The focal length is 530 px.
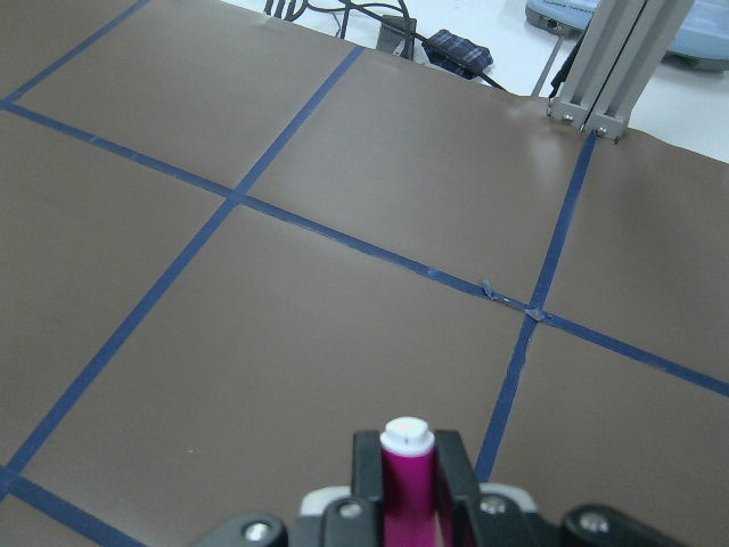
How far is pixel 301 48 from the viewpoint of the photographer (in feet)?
1.762

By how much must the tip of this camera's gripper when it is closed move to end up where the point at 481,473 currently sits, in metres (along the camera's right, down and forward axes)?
(0.056, 0.060, 0.152)

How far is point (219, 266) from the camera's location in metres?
0.383

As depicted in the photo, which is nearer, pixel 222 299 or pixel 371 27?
pixel 222 299

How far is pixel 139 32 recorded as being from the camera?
1.753 feet

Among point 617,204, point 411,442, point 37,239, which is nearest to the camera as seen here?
point 411,442

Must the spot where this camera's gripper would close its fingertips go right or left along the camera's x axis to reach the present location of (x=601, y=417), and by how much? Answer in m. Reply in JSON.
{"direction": "right", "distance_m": 0.138}

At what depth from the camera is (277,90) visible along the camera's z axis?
0.498 metres

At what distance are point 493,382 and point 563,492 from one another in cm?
7.5

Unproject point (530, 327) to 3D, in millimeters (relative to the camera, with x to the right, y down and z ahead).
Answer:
(114, 38, 370)

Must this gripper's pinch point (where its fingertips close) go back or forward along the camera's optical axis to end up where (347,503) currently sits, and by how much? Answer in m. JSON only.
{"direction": "back", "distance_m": 0.046}

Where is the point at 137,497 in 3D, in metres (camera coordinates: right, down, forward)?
(-0.127, 0.124, 0.293)

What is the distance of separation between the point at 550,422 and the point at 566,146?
262 millimetres

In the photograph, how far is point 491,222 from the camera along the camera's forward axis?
0.422 metres

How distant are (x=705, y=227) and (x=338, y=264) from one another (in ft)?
0.998

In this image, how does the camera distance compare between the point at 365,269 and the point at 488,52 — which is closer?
the point at 365,269

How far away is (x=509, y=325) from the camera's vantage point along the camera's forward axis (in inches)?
14.58

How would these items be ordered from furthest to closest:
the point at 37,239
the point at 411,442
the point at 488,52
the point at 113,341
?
the point at 488,52
the point at 37,239
the point at 113,341
the point at 411,442

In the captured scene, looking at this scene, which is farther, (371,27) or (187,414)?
(371,27)

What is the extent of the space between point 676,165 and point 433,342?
296 mm

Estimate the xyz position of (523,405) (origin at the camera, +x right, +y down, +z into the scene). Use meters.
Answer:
(0.100, 0.084, 0.338)

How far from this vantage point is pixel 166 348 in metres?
0.345

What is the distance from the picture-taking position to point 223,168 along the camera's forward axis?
43.8cm

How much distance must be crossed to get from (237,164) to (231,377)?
0.622 feet

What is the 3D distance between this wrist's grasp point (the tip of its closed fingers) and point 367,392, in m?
0.177

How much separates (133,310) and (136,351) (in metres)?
0.031

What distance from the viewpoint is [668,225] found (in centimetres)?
43.2
